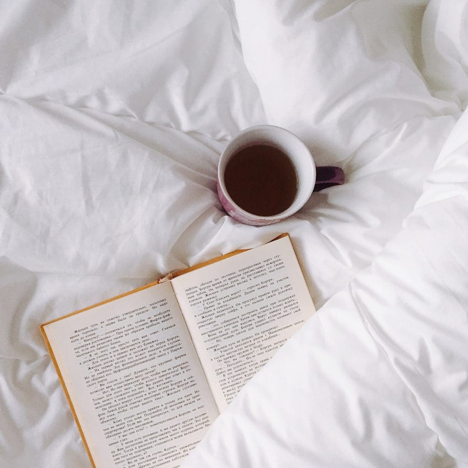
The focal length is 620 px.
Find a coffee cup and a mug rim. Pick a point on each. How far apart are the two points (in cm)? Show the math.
Coffee cup: pixel (262, 176), depth ≈ 58.8 cm
Mug rim: pixel (293, 204), depth ≈ 55.8 cm
Difference across the image ≈ 3.8 cm
Depth difference = 58.8 - 55.8 = 3.0 cm
Distance = √(difference across the image² + depth difference²) = √(3.8² + 3.0²) = 4.8 cm
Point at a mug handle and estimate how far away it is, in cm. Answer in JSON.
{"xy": [328, 177], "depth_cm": 56.0}
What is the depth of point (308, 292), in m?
0.573
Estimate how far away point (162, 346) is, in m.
0.562
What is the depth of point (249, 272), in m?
0.572
